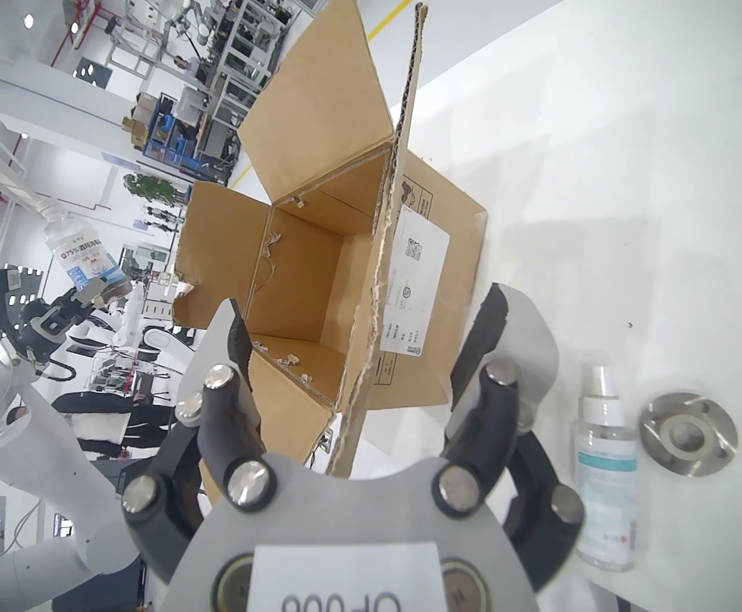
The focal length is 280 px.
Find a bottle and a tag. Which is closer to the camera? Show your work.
Bottle: at (606, 445), depth ≈ 17.9 cm
Tag: at (421, 243), depth ≈ 25.7 cm
Comparison: 17.9 < 25.7
Closer: bottle
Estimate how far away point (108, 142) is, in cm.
454.8
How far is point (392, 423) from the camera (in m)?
0.376
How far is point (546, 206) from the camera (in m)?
0.273
